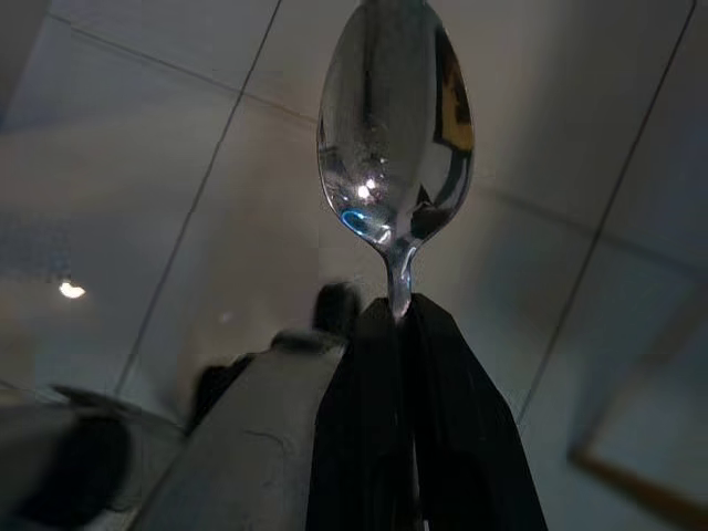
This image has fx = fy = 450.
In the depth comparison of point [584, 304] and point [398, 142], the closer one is point [398, 142].
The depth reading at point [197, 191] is 27.5 inches.
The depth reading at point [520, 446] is 2.7 inches.
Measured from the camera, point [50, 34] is 32.0 inches away.
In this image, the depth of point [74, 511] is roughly 12.8 inches.
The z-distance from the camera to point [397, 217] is 4.3 inches.
